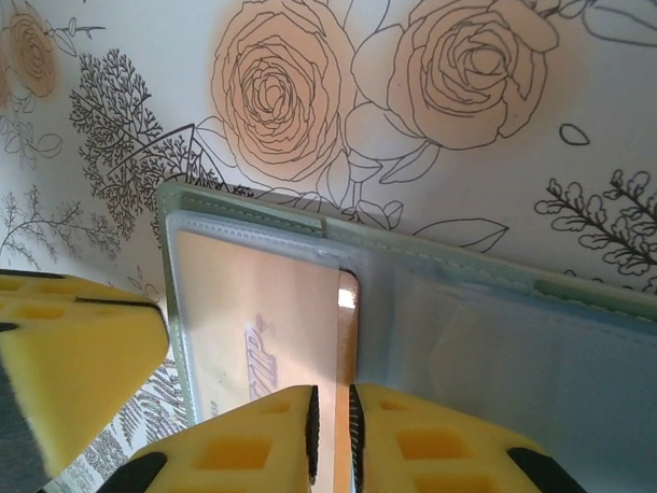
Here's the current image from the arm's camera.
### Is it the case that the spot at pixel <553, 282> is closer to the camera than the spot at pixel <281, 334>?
Yes.

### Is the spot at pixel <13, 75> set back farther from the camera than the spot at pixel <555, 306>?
Yes.

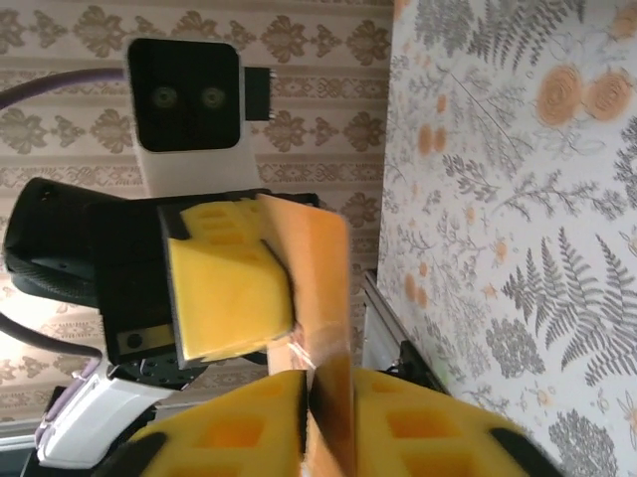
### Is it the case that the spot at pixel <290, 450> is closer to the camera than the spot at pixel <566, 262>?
Yes.

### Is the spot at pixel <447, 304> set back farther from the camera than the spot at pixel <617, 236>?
Yes.

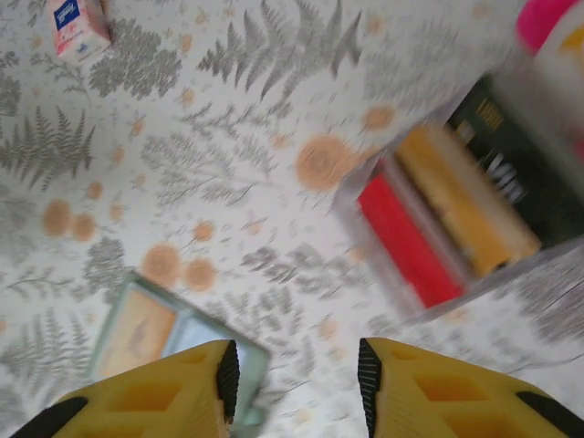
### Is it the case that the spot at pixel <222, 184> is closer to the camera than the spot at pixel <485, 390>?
No.

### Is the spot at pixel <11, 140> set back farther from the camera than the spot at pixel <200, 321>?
Yes.

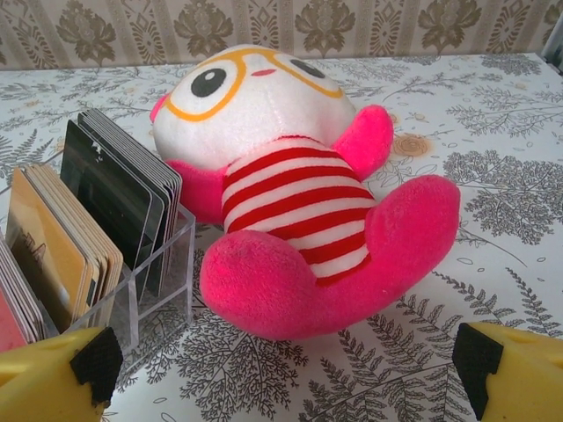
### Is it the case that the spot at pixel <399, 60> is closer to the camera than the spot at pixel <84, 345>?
No.

